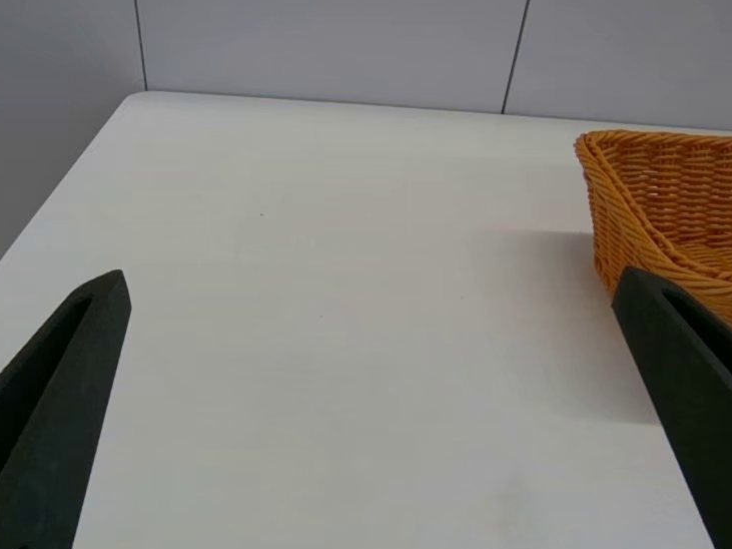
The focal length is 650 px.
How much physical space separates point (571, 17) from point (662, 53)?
108 millimetres

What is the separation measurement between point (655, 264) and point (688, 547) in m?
0.151

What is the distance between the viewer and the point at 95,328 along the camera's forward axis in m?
0.099

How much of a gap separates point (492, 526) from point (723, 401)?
24.5 cm

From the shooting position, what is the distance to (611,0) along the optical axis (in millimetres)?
663

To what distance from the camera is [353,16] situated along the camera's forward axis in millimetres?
668

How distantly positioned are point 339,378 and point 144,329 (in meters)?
0.128

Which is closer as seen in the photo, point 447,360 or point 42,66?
point 447,360

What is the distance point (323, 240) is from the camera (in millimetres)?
503

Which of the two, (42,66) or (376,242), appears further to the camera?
(42,66)

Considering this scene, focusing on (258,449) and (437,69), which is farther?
(437,69)

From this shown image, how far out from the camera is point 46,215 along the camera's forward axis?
0.492 m

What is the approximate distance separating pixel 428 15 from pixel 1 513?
0.672 metres

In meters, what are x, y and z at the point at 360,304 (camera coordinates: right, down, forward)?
(-0.004, 0.021, 0.445)

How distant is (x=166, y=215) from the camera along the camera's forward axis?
0.506 m

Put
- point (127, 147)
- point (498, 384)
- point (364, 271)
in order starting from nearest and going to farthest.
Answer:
point (498, 384) → point (364, 271) → point (127, 147)

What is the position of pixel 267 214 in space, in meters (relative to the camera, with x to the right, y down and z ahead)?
(-0.080, -0.048, 0.524)

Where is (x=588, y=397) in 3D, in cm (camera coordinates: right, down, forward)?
(13.4, 7.5, 39.4)

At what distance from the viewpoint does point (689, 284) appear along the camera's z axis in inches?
13.92

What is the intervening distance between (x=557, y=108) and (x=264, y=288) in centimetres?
44.4

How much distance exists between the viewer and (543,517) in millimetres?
320

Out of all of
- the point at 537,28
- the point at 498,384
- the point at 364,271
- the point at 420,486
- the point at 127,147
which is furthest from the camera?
the point at 537,28

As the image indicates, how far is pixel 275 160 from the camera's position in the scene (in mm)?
599
